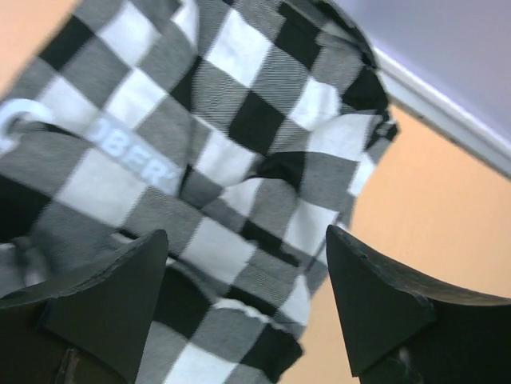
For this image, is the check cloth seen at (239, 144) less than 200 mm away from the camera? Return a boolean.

False

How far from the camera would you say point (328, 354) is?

Seen from the camera, point (328, 354) lies at a depth of 270 mm.

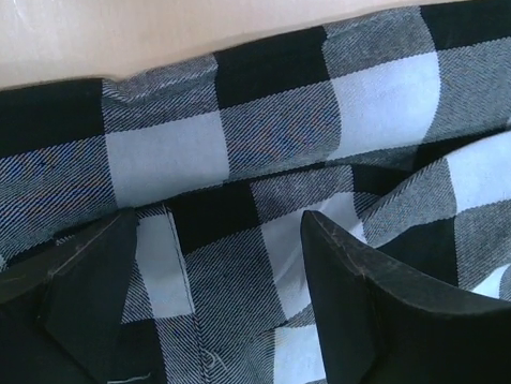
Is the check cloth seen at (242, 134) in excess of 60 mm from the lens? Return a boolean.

True

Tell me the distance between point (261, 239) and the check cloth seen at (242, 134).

Going straight from point (261, 239) to the check cloth seen at (242, 134) covers 41 mm.

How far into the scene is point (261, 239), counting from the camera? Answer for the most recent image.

Point (261, 239) has a depth from the camera of 161 mm.

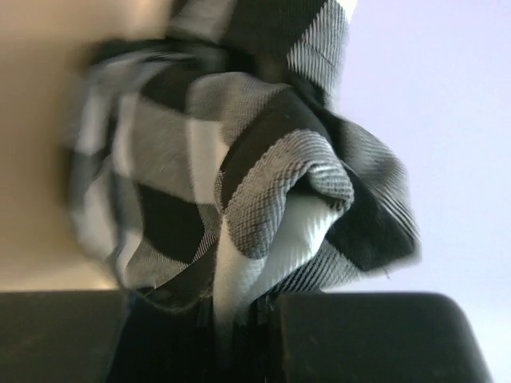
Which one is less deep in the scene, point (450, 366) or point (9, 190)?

Between point (450, 366) and point (9, 190), the lens is nearest to point (450, 366).

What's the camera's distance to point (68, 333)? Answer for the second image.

Looking through the camera, point (68, 333) is about 90 mm away.

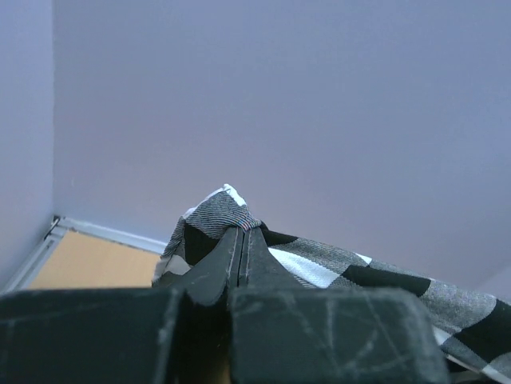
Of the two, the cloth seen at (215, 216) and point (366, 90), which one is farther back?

Measured from the camera, the farther of the cloth seen at (215, 216) and point (366, 90) is point (366, 90).

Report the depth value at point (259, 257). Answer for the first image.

In camera coordinates, point (259, 257) has a depth of 212 mm.

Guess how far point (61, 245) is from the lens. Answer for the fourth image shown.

Relative to the camera, point (61, 245) sits at a depth of 719 mm.

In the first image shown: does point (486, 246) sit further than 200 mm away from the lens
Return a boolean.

True

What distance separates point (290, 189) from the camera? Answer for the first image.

In camera coordinates, point (290, 189) has a depth of 239 mm.

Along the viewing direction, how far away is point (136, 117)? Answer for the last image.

Point (136, 117) lies at roughly 612 mm from the camera.

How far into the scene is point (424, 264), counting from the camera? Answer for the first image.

Point (424, 264) has a depth from the camera of 304 mm.

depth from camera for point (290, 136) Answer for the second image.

From the lens, point (290, 136) is about 150 mm away.

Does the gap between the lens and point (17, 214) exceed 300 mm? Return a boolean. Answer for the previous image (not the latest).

False

